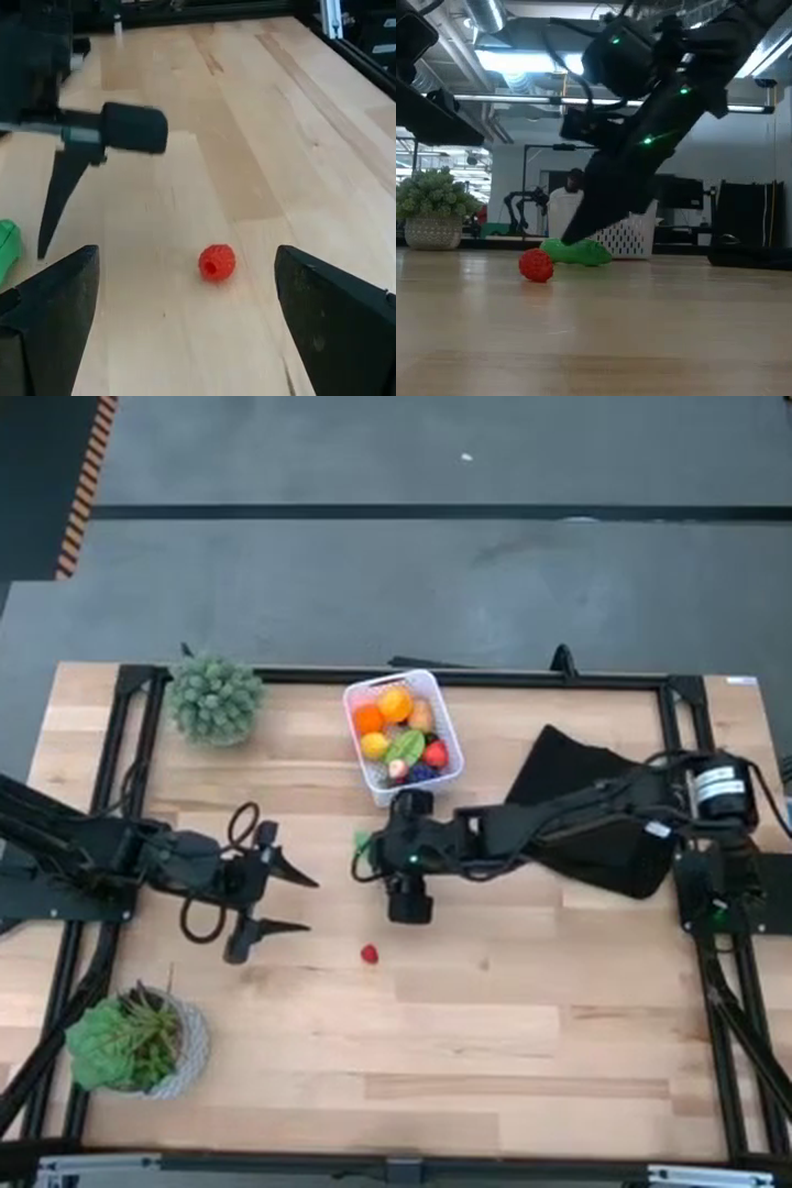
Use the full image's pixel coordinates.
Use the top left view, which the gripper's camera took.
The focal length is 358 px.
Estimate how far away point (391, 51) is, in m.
0.645
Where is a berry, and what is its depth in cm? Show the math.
Location: (217, 262)
Endpoints: (217, 244), (217, 284)
Size in pixels = 284 - 244 = 40 px
Actual size: about 2.7 cm
Depth = focal length * actual size / size in pixels = 358 * 2.7 / 40 = 24.2 cm
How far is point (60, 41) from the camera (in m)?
0.144
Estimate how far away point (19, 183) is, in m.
0.317
